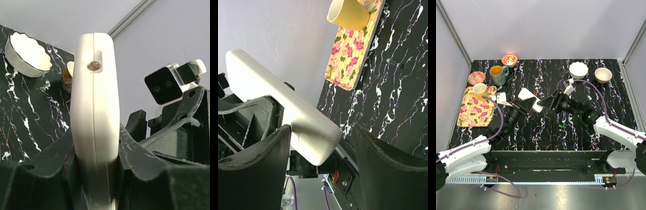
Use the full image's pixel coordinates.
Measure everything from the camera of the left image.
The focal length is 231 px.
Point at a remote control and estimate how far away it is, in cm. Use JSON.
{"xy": [94, 101], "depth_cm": 7.7}
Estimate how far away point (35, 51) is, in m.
0.651
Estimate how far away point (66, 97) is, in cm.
70.8
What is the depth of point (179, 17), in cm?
81.3
